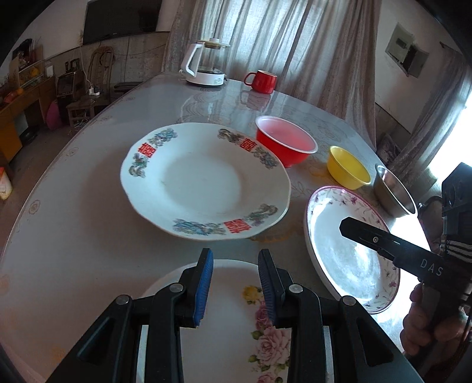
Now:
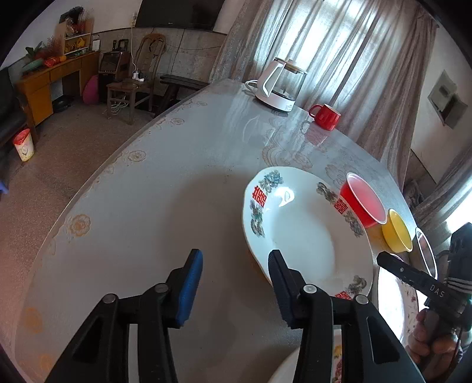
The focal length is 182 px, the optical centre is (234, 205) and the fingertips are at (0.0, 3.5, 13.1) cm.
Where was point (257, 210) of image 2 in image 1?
[141, 160]
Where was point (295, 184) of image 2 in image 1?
[192, 135]
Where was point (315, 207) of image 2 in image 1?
[218, 151]
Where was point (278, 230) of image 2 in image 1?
[171, 175]
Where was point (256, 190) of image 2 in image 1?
[144, 145]
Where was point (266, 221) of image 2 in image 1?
[154, 168]
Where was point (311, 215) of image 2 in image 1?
[214, 158]
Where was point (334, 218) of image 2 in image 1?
[241, 157]
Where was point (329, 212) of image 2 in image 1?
[235, 153]
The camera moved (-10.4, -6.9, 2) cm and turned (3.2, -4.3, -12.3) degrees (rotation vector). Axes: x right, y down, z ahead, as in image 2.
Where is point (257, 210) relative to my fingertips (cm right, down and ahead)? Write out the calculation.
Match in image 1: (141, 160)
Lens distortion: too large to triangulate
Depth ~ 18.2 cm
Right of the camera = (x - centre x) * depth / focal length = (257 - 234) * 18.2 / 182 = 2.3 cm
Down from the camera = (y - centre y) * depth / focal length = (210 - 205) * 18.2 / 182 = 0.5 cm
From the fingertips = (right, down, depth) - fingertips = (2.3, 0.5, 18.2) - (0.0, 3.5, 13.1) = (2.3, -3.0, 5.1) cm
If I closed now, would that point be between the fingertips? no
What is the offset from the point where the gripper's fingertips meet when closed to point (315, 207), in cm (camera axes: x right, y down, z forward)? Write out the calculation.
Match in image 1: (218, 151)
Lens distortion: too large to triangulate
Depth ~ 24.2 cm
Right of the camera ~ 11.7 cm
Down from the camera ~ 0.3 cm
From the fingertips = (right, down, depth) - fingertips = (11.7, 0.3, 24.2) - (0.0, 3.5, 13.1) = (11.7, -3.2, 11.1) cm
If I closed now, would that point be between the fingertips? no
